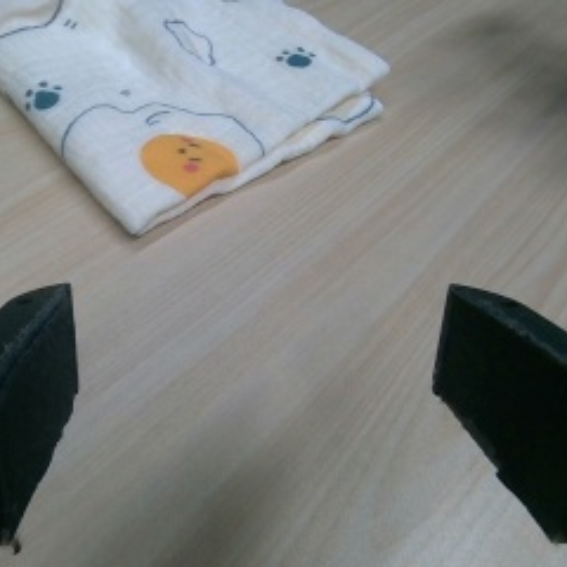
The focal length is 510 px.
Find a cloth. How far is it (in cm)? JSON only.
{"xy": [176, 93], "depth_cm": 21.1}
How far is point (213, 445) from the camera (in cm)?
13.9
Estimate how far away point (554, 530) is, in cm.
7.0
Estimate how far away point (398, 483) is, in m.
0.140
